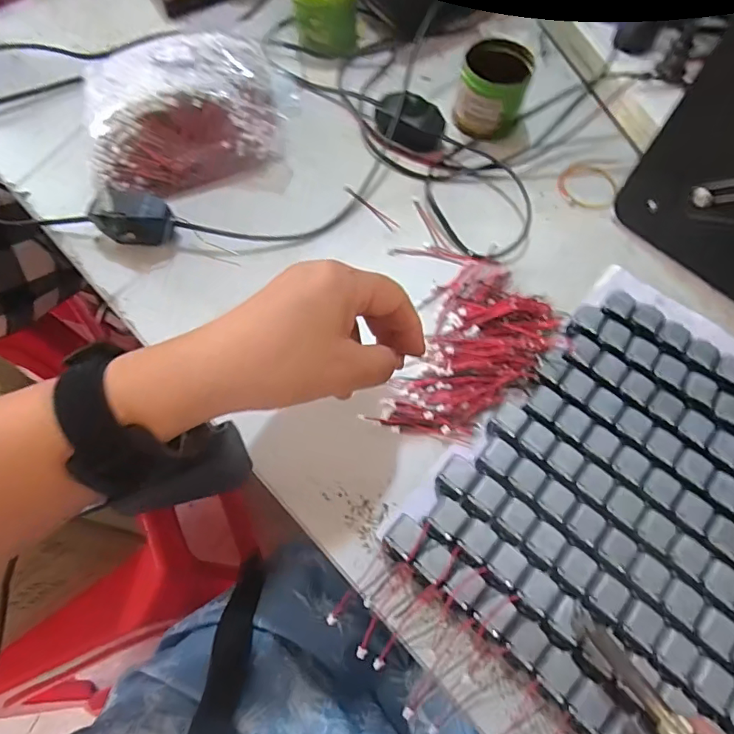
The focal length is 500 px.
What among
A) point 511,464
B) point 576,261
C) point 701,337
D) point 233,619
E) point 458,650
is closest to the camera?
point 458,650

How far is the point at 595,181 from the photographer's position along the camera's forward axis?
404 millimetres

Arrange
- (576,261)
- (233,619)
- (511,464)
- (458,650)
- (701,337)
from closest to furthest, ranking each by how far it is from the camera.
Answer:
(458,650), (511,464), (701,337), (576,261), (233,619)

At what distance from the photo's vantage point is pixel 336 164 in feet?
1.341

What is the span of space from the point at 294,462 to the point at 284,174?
23.6cm

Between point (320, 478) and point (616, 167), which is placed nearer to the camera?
point (320, 478)

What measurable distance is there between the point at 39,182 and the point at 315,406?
308 millimetres

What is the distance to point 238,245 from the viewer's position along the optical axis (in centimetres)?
37.6

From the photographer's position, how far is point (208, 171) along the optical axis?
0.393 m

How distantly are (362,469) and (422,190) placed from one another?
22.5 cm

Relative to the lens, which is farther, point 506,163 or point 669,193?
point 506,163

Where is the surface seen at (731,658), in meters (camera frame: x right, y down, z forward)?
(0.184, 0.147, 0.254)

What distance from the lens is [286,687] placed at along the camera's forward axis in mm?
386

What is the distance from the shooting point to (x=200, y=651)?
1.384 ft

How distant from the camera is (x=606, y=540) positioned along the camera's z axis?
0.912 ft

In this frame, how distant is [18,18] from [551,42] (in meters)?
0.517

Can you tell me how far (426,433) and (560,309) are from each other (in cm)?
12.8

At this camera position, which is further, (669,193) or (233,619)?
(233,619)

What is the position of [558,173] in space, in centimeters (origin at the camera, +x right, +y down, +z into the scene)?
(15.6, -15.8, 41.0)

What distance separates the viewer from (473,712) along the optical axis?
0.258m

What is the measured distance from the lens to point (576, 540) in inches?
10.95

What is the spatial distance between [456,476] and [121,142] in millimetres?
339

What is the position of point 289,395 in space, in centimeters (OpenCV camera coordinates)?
(-3.4, 1.3, 22.5)
